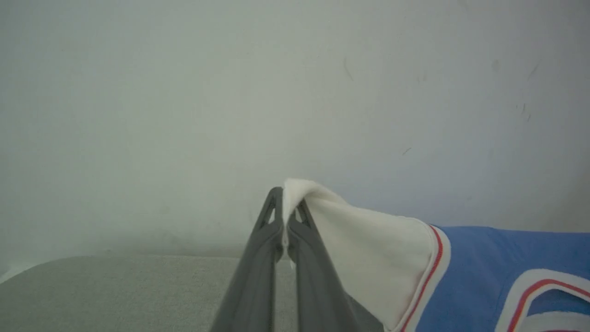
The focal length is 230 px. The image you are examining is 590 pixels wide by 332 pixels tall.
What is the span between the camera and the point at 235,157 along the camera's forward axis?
360mm

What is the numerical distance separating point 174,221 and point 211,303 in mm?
240

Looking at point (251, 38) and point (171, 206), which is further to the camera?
point (171, 206)

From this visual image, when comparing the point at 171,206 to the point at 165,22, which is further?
the point at 171,206

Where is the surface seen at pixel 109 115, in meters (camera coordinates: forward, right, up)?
(0.328, -0.271, 0.067)

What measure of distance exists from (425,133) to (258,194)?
283 mm

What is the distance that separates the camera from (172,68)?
0.297 metres

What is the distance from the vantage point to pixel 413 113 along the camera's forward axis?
323 mm

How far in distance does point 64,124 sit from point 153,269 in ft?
0.886

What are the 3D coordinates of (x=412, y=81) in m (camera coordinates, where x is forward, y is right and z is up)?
(0.302, 0.160, 0.107)

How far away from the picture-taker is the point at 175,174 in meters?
0.377

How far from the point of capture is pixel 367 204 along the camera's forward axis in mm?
405

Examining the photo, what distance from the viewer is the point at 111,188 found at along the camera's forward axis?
393 millimetres

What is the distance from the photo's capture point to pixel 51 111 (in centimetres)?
32.4

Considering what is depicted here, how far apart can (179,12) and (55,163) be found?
338 millimetres

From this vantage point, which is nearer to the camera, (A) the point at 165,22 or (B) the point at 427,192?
(A) the point at 165,22

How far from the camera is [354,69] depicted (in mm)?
296
